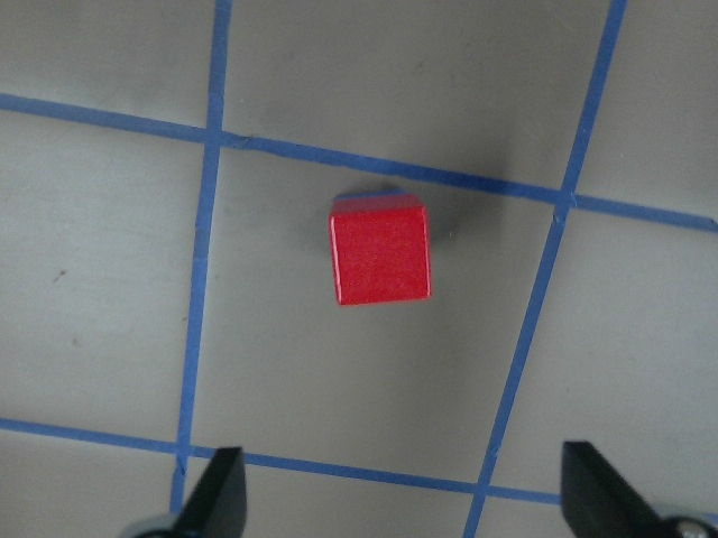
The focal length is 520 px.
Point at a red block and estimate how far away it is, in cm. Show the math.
Position in the image: (377, 230)
Edges: (332, 251), (428, 243)
Span in the image = sqrt((428 - 332)**2 + (251 - 243)**2) = 96 px
Actual span ~ 5.0 cm
Depth = focal length * actual span / span in the image = 520 * 5.0 / 96 = 27.1 cm
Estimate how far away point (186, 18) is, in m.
0.315
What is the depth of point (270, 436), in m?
0.399
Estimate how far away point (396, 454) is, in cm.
40.6
